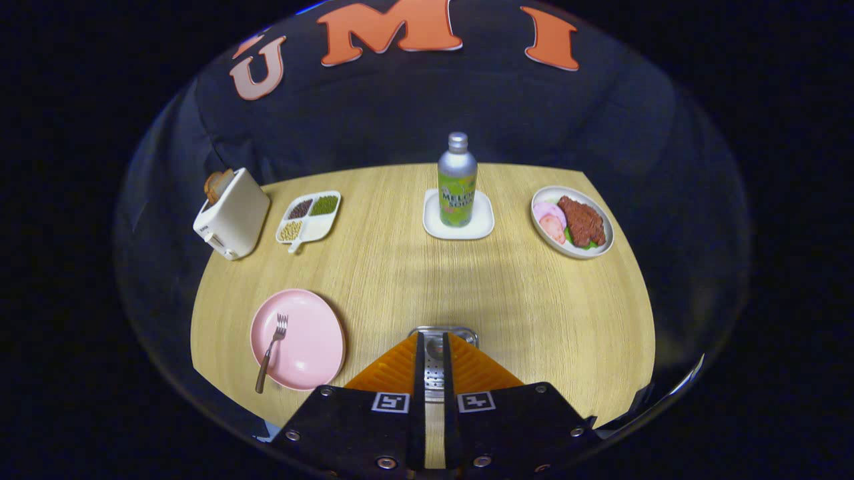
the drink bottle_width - 5.6 cm
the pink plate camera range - 29.5 cm
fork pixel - (x=279, y=335)
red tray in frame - no
